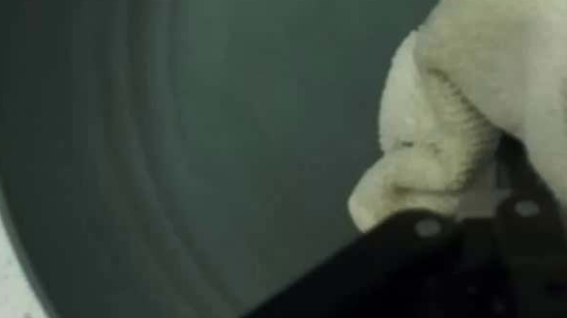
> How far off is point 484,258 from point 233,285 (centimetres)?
~10 cm.
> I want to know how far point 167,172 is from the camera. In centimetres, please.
~21 cm.
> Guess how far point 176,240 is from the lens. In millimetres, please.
~209 mm.
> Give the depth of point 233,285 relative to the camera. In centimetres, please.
~21 cm.
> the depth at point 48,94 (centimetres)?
~19 cm.
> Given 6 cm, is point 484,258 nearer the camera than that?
No.
